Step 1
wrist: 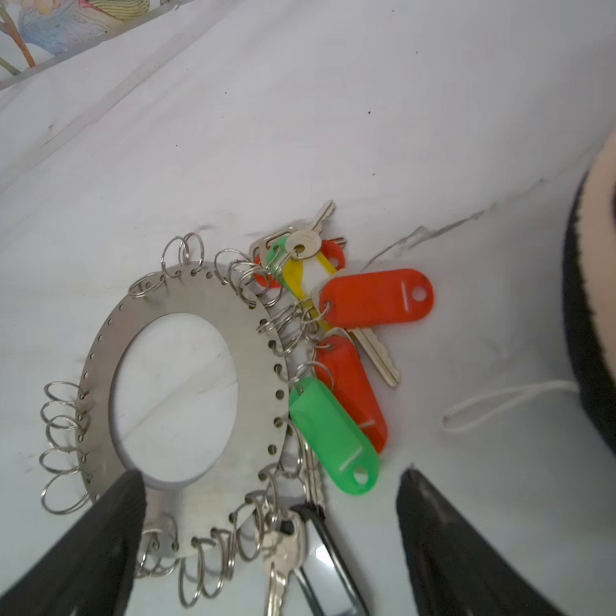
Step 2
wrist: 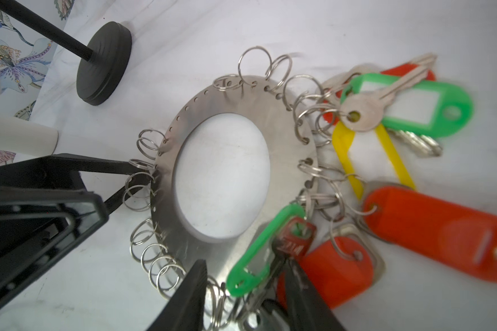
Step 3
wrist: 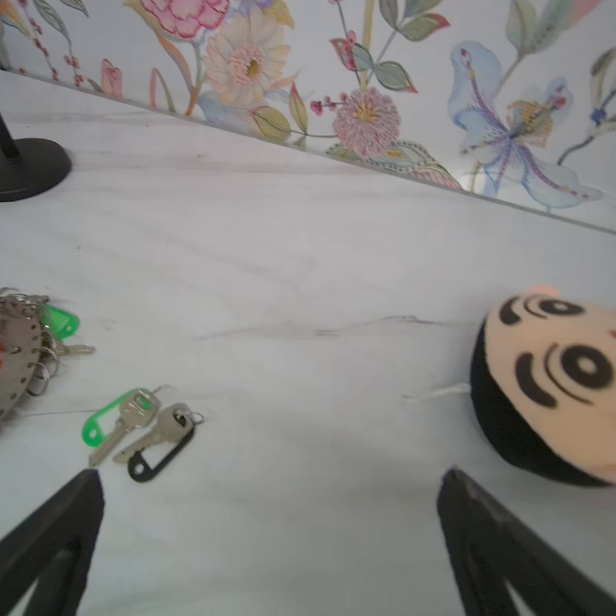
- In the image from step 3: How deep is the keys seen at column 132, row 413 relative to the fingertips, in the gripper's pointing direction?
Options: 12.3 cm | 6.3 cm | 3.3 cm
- 12.3 cm
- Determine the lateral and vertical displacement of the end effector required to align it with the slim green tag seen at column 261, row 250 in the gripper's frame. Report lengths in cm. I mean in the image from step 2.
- Right by 1.0 cm, up by 0.7 cm.
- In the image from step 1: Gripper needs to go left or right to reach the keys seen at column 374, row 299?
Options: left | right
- right
